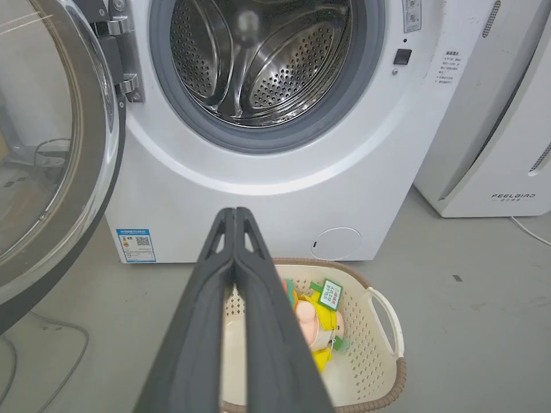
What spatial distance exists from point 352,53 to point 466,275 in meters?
0.640

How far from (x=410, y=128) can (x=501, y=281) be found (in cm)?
53.6

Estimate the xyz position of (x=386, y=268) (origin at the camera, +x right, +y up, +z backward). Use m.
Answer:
(0.280, -0.159, -0.759)

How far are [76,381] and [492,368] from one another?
78.7cm

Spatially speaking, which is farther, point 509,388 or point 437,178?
point 437,178

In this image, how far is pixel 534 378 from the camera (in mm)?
574

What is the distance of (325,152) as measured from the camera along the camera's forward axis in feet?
1.745

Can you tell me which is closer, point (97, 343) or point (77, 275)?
point (97, 343)

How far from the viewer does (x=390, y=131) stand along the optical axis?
50.2 cm

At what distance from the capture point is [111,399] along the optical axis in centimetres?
44.9

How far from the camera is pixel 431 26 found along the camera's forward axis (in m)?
0.411

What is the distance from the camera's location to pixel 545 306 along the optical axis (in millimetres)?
717

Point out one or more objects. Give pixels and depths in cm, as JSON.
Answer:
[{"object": "white washing machine", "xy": [265, 190], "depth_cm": 55.3}, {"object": "cream laundry basket", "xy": [380, 345], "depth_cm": 45.7}]

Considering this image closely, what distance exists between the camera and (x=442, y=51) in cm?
42.7

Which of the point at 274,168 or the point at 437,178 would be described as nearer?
the point at 274,168

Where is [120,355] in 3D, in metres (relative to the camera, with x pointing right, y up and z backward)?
(-0.295, -0.287, -0.505)

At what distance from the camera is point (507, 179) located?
0.836 meters

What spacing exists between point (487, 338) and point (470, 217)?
1.388ft
